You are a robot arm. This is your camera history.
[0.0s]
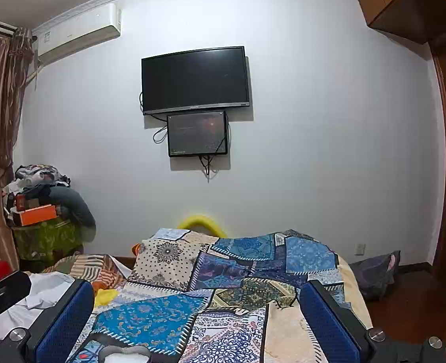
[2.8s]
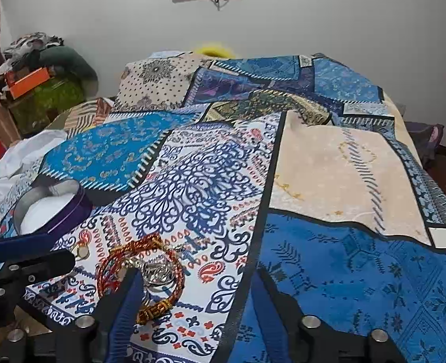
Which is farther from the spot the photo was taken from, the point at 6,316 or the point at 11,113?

Looks like the point at 11,113.

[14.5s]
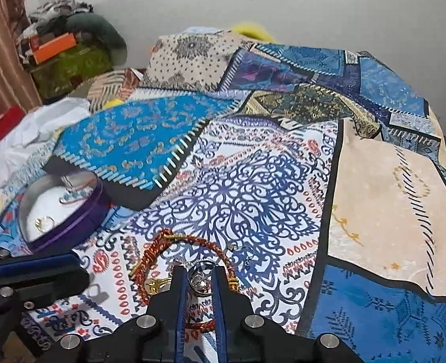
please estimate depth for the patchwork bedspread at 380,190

Its depth is about 0.21 m.

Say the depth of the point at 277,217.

About 0.17 m from the camera.

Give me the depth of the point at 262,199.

Looks like 0.17 m.

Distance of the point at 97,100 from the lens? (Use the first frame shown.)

1.70 m.

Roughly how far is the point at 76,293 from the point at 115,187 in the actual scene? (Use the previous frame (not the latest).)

That's roughly 0.18 m.

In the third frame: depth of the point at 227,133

Maybe 0.29 m.

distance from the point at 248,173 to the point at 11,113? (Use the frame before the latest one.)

~1.95 m

